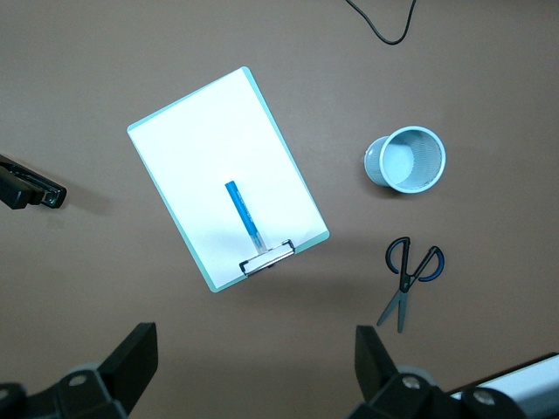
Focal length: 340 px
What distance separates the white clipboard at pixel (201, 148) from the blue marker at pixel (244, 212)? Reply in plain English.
The vector from the white clipboard at pixel (201, 148) to the blue marker at pixel (244, 212) has a length of 126 mm.
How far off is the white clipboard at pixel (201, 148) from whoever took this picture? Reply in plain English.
The white clipboard at pixel (201, 148) is at a depth of 550 mm.
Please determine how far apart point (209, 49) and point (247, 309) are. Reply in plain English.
Going straight from point (209, 49) to point (247, 309) covers 432 mm.
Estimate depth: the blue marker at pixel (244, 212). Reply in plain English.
Relative to the camera, the blue marker at pixel (244, 212) sits at a depth of 543 mm.
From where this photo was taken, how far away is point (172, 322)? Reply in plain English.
Point (172, 322) lies at roughly 578 mm from the camera.
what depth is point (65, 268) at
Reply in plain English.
The range from the camera to point (65, 268) is 572 mm.
